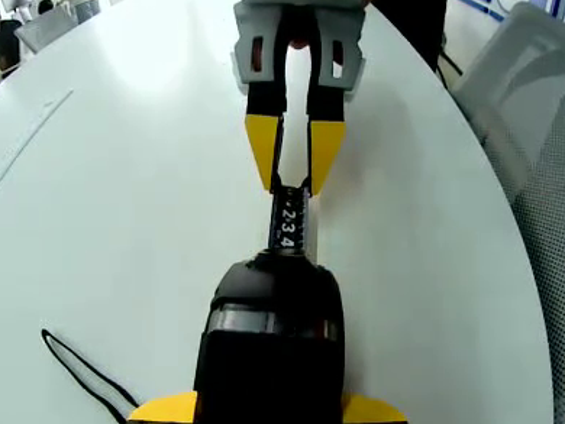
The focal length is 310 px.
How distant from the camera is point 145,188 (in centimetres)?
24.0

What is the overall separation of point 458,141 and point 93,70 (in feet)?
1.975

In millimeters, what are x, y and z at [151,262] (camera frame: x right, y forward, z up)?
(-90, 194, -33)

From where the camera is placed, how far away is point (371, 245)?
201 millimetres

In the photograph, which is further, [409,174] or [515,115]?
[515,115]

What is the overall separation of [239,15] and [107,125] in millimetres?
223

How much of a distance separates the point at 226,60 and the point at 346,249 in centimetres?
34.5

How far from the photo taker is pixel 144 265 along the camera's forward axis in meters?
0.193

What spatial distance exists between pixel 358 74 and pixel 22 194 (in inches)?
13.72

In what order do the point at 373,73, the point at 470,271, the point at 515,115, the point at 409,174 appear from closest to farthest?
the point at 470,271 < the point at 409,174 < the point at 515,115 < the point at 373,73

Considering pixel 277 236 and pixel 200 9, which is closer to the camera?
pixel 277 236

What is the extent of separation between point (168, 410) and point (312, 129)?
0.165m

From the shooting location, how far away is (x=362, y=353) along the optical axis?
155 millimetres

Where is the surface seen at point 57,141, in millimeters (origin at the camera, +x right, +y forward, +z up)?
(-284, 309, 102)

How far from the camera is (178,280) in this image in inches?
7.32

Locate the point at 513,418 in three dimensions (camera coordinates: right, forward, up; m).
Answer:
(0.148, 0.117, -0.122)

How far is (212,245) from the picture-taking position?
0.665ft

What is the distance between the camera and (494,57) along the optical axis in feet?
0.942

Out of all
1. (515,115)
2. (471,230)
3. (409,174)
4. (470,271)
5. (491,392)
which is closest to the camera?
(491,392)

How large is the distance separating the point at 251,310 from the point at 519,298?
20.4 cm

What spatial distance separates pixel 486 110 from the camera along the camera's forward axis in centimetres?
31.9

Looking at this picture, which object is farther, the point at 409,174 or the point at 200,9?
the point at 200,9

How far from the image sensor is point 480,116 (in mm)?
329
